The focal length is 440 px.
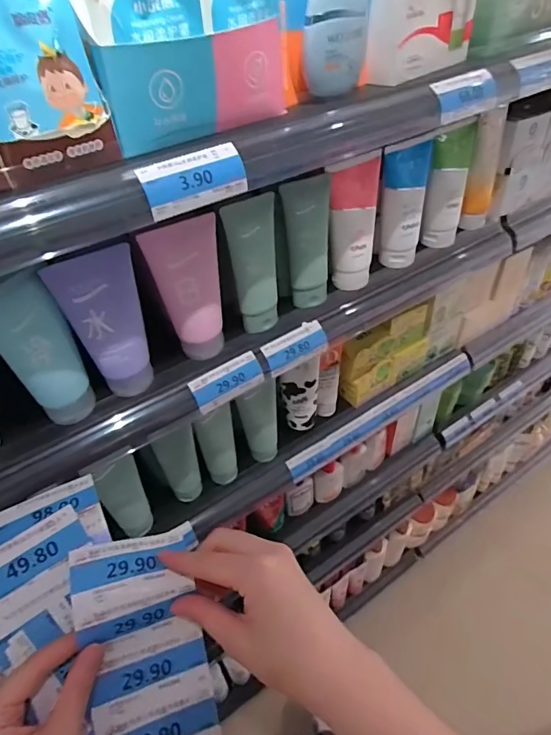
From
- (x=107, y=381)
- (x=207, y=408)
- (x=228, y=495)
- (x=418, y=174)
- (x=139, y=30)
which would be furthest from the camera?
(x=228, y=495)

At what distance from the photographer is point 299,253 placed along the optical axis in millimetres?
488

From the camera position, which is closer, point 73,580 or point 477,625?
point 73,580

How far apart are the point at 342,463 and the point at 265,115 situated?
0.659 m

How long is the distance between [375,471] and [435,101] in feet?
2.353

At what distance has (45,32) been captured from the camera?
0.251m

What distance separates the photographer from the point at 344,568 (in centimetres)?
116.6

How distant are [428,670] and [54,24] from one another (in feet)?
5.467

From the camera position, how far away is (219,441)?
23.72 inches

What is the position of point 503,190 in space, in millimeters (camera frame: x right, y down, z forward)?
(319, -251, 623)

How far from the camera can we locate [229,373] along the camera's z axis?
47.1 cm

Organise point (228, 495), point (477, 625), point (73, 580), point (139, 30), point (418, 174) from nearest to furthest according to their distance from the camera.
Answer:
point (139, 30) → point (73, 580) → point (418, 174) → point (228, 495) → point (477, 625)

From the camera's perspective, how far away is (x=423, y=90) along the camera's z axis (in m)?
0.399

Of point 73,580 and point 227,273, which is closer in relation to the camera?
point 73,580

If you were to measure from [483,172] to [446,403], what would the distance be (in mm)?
518

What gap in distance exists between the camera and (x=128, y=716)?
0.307m

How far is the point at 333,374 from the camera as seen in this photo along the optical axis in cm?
68.5

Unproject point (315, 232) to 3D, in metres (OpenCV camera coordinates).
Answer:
(0.043, -0.150, 0.478)

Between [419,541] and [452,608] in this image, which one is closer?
[419,541]

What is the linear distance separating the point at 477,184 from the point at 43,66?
54.2 centimetres

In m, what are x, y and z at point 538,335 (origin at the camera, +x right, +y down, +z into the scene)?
(0.608, -0.078, 1.061)

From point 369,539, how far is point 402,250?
0.804 meters

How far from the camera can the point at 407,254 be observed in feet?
1.881
